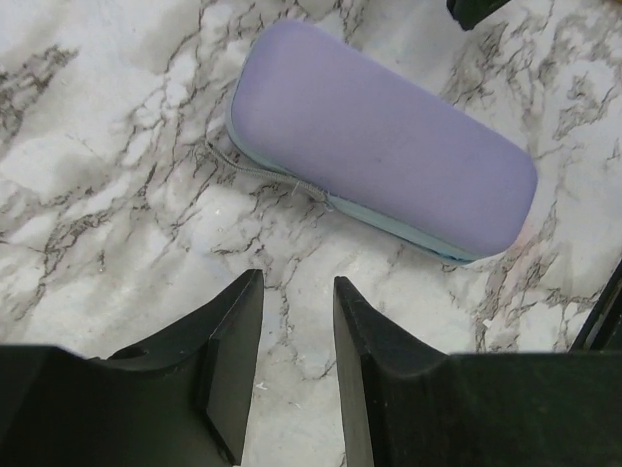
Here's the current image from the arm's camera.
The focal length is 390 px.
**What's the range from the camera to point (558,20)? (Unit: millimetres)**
328

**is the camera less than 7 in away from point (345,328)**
Yes

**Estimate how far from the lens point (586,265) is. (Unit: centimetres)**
31

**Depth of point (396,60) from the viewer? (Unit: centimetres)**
28

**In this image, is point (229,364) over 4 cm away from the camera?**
Yes

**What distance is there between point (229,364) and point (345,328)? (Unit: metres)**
0.03

